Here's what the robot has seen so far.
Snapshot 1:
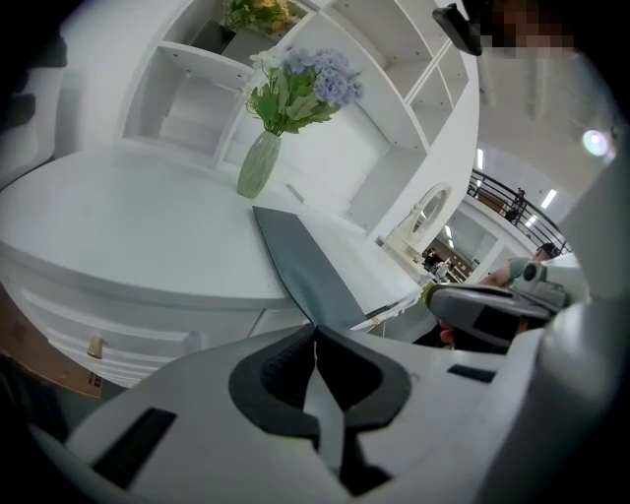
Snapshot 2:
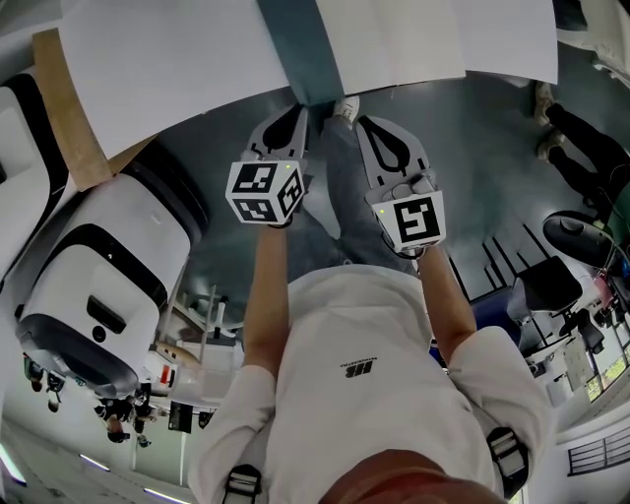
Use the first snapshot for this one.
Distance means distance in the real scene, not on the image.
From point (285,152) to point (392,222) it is 42 in.
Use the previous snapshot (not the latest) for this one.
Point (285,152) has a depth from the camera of 22 in.
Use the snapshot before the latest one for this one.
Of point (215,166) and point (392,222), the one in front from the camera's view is point (215,166).
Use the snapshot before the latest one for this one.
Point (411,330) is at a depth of 75 in.
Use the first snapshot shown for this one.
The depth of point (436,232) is 72 in.
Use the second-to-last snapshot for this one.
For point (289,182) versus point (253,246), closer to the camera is point (253,246).
